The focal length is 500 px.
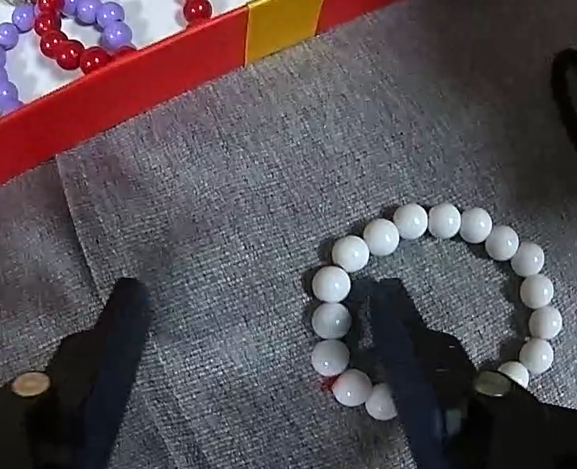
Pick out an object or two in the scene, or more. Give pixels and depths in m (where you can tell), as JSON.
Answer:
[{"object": "bracelet", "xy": [432, 310]}, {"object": "red tray", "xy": [61, 139], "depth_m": 0.133}]

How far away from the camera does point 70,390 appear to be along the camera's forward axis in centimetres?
7.8

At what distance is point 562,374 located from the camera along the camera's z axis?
4.95 inches

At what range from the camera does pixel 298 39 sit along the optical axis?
149 mm

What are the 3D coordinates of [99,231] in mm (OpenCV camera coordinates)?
(-53, 0, 132)

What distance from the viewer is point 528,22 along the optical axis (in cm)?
15.8

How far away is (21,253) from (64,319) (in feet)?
0.079

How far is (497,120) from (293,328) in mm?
90

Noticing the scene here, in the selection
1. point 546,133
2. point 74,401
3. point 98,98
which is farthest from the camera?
point 546,133

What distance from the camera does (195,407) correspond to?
4.76 inches

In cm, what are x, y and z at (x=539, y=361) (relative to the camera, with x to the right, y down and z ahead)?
(7.0, 3.7, 12.3)

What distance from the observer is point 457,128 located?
5.67 inches

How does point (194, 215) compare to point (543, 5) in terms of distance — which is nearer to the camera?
point (194, 215)

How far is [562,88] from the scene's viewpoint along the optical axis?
150 mm

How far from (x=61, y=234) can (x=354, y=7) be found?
0.377ft

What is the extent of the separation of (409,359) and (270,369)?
4.4 cm

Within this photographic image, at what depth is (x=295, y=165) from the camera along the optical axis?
0.457ft

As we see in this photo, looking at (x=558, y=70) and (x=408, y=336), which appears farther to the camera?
(x=558, y=70)
